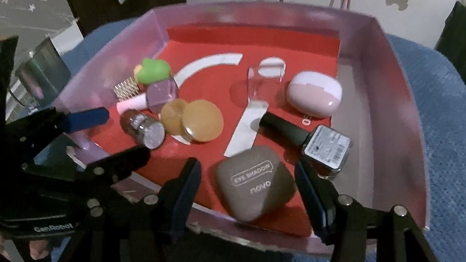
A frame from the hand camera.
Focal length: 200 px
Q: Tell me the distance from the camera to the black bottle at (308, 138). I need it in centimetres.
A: 14.3 cm
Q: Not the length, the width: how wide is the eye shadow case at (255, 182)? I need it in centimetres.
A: 5.2 cm
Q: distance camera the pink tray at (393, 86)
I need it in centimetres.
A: 13.0 cm
